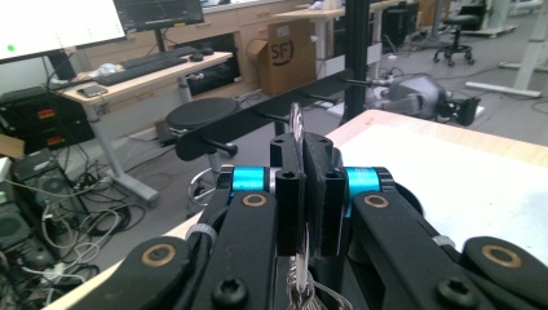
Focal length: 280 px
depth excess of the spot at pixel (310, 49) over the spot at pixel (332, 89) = 2.25 meters
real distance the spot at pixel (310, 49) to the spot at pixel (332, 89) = 2.44 meters
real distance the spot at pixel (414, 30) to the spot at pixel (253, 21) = 2.61 meters
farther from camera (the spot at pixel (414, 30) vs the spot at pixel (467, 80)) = the spot at pixel (414, 30)
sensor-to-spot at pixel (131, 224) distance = 1.38 meters
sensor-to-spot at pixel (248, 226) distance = 0.06 meters
